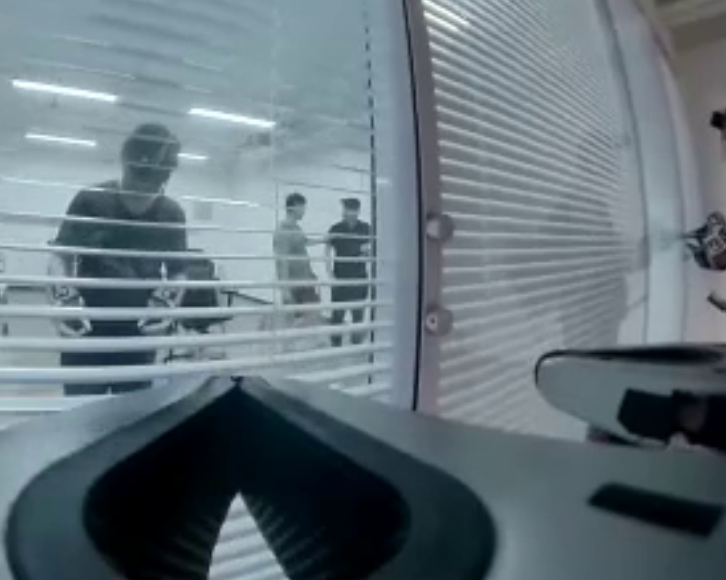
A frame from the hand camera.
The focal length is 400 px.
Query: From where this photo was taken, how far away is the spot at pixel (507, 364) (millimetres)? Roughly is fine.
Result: 576
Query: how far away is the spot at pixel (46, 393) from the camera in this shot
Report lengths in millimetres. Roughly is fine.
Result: 222
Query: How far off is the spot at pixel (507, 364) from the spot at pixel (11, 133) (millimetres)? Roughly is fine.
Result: 612
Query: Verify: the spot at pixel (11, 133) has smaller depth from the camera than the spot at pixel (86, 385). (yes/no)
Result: Yes.
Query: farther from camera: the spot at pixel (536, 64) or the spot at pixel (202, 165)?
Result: spot at pixel (536, 64)
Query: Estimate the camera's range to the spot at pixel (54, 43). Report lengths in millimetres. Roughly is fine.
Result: 184
